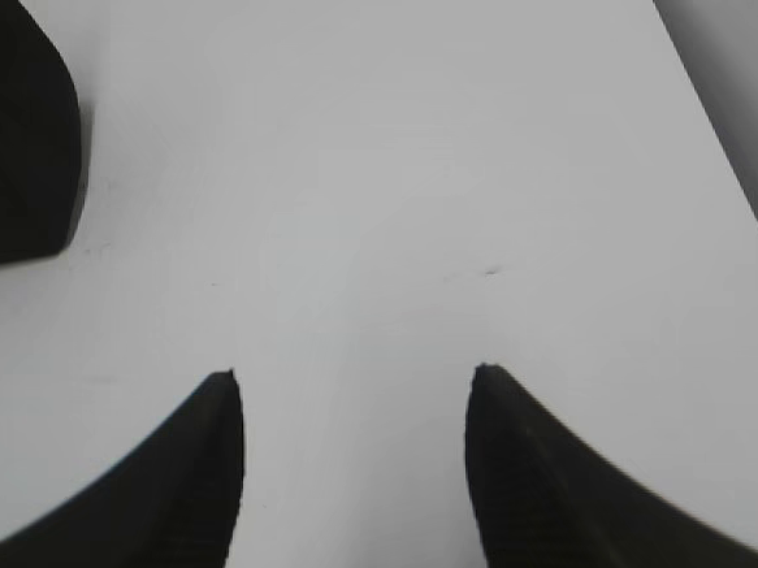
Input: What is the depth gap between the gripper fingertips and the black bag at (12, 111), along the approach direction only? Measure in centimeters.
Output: Roughly 28.8 centimeters ahead of the tips.
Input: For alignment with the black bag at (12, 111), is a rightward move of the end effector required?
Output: Nope
